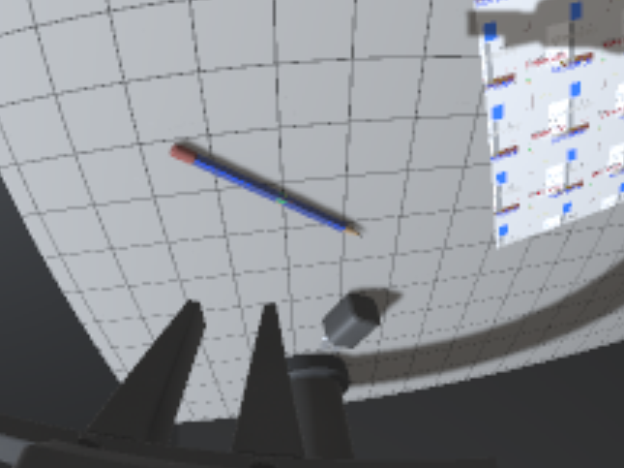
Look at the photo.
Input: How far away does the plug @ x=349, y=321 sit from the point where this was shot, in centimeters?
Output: 38.3 centimeters.
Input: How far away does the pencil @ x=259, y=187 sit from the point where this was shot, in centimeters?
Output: 30.1 centimeters.
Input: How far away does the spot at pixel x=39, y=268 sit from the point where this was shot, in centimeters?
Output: 140.6 centimeters.
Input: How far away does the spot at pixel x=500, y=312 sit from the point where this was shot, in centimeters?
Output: 46.6 centimeters.
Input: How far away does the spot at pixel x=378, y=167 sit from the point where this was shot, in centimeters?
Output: 31.2 centimeters.
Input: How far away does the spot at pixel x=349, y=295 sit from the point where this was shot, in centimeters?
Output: 39.4 centimeters.
